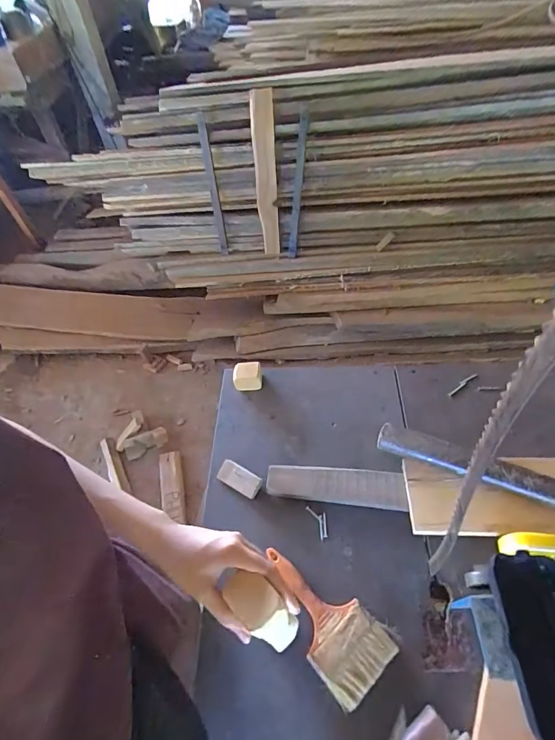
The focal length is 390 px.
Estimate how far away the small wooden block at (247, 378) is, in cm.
70.6
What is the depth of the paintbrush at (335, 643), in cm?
50.2
